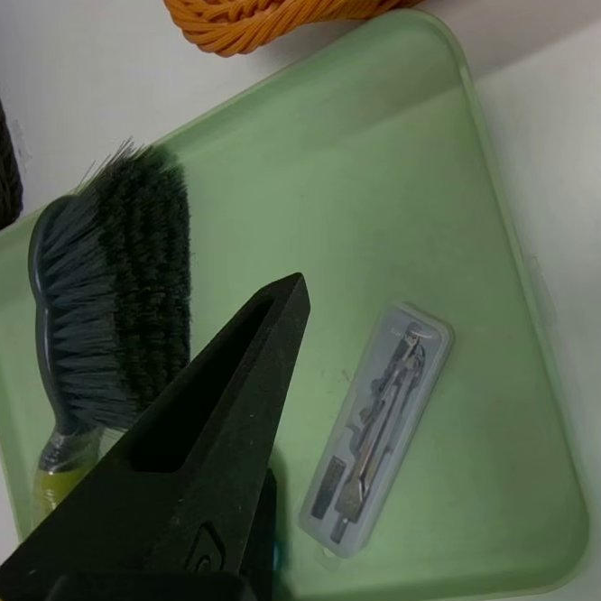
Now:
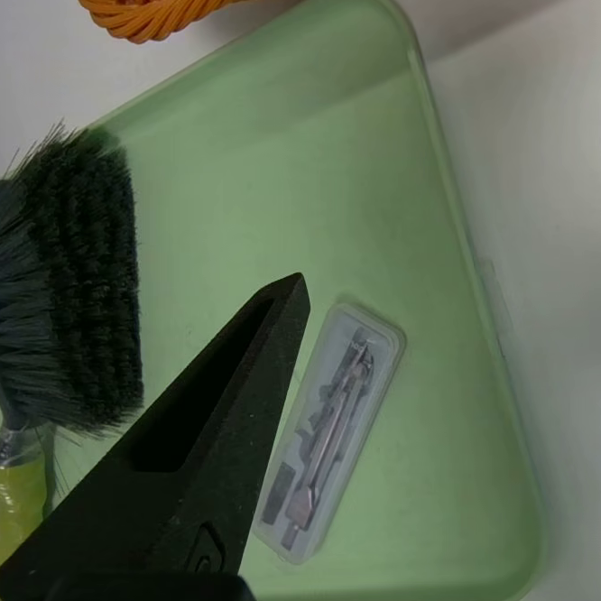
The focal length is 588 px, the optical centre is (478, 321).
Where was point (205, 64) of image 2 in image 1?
[264, 85]
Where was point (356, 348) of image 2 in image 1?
[408, 342]
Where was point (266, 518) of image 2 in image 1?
[315, 512]
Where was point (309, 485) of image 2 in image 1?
[360, 478]
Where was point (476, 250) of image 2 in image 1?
[522, 248]
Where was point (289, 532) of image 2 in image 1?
[338, 526]
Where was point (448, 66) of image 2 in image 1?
[495, 81]
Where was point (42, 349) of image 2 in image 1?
[104, 351]
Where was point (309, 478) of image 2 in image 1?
[359, 471]
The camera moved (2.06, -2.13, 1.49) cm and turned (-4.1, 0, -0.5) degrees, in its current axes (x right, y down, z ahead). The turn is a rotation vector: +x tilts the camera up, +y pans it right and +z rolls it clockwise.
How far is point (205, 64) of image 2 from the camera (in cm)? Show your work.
In image 1: (264, 85)
Lens distortion: small
Without the rotation = (264, 85) rotated by (4.1, 0, 0.5) degrees = (259, 33)
Disparity in x = 259 - 205 = 54 px
Pixels from centre = 259 - 478 = -219 px
Depth = (focal length * move right - pixels from centre * move ahead) / disparity = (588 * 2.06 - (-219) * 1.49) / 54 = (1211.28 - (-326.31)) / 54 = 1537.59 / 54 = 28.5 cm
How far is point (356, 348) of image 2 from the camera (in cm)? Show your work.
In image 1: (408, 342)
Lens distortion: small
Without the rotation = (408, 342) rotated by (4.1, 0, 0.5) degrees = (408, 299)
Disparity in x = 408 - 356 = 52 px
Pixels from centre = 408 - 478 = -70 px
Depth = (focal length * move right - pixels from centre * move ahead) / disparity = (588 * 2.06 - (-70) * 1.49) / 52 = (1211.28 - (-104.3)) / 52 = 1315.58 / 52 = 25.3 cm
